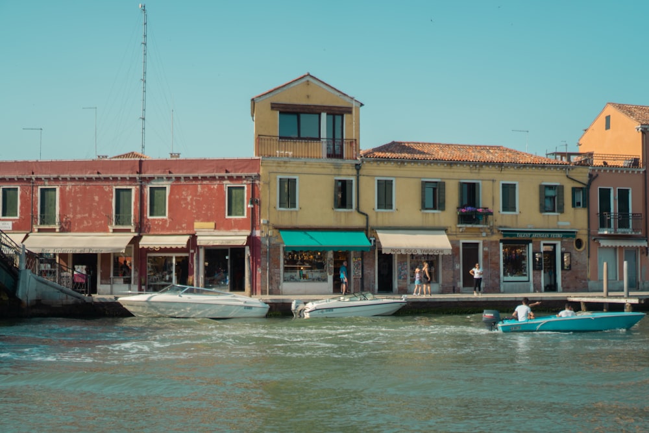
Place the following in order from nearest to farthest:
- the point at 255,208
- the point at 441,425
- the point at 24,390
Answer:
the point at 441,425 → the point at 24,390 → the point at 255,208

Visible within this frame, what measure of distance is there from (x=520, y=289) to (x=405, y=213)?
6.87 m

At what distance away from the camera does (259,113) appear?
3133 centimetres

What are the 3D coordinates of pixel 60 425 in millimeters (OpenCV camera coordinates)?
(-5079, 4013, 13031)

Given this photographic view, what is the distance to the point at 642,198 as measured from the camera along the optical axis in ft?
115

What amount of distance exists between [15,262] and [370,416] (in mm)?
19445

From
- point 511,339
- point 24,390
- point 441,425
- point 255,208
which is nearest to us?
point 441,425

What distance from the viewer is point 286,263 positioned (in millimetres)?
31203

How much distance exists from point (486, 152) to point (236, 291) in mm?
14487

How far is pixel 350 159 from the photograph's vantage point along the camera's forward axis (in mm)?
31812

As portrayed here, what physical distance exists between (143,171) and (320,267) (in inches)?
366

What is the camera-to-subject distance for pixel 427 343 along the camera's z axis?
70.1ft

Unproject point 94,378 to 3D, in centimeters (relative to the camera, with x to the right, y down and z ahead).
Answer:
(-558, 393, 1645)

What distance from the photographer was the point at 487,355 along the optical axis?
19.5 metres

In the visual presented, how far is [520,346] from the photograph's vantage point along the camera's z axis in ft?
69.6

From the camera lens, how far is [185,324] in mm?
25375

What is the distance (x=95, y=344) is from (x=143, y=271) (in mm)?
10348

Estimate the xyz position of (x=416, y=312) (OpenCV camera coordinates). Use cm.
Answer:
(391, 409, 2891)

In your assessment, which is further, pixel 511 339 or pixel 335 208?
pixel 335 208

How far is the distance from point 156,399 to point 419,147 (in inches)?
909

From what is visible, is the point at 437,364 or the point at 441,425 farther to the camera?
the point at 437,364

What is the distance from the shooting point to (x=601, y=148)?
38625 mm
